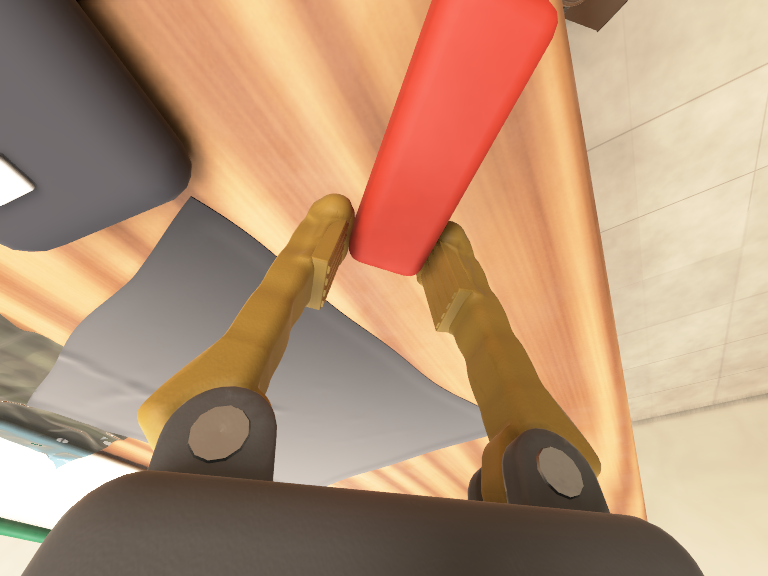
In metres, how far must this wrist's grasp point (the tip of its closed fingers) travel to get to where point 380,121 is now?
0.066

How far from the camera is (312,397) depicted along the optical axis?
32.6 centimetres

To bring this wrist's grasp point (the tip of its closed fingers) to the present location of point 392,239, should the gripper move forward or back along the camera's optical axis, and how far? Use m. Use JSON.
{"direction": "back", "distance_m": 0.020}

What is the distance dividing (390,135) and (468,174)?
0.027 metres

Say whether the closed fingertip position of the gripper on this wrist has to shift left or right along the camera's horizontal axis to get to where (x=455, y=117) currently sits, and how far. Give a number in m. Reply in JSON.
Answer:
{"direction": "right", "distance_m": 0.019}

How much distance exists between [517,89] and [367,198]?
0.173 feet

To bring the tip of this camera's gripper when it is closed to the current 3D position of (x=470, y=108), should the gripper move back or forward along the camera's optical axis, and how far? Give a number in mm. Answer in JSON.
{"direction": "back", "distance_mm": 47}

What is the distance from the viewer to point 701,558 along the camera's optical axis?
1.431 metres

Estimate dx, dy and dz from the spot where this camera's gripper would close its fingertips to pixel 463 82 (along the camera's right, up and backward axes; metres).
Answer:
(0.020, 0.034, 0.051)

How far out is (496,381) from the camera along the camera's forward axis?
0.085 m

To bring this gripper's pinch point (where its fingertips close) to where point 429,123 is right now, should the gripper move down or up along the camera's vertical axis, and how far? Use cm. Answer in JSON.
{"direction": "up", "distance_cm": 2.6}

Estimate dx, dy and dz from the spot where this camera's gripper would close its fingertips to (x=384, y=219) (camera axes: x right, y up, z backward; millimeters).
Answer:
(-1, 3, 25)

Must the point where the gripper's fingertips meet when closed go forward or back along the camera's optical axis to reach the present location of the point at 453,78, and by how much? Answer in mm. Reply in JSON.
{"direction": "back", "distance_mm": 52}

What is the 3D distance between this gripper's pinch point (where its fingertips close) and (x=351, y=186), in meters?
0.061

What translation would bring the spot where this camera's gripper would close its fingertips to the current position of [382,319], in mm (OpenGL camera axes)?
(-3, -45, -116)

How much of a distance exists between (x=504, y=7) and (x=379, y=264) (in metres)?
0.080

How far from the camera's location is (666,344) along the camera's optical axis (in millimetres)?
1419

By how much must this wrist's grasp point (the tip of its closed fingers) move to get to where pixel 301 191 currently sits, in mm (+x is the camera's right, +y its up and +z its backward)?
(-49, 35, -47)

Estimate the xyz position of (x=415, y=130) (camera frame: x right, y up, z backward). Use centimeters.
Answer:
(0.9, 4.5, -9.1)

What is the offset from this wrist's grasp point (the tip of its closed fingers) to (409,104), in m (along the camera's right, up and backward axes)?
(0.006, 0.031, 0.047)
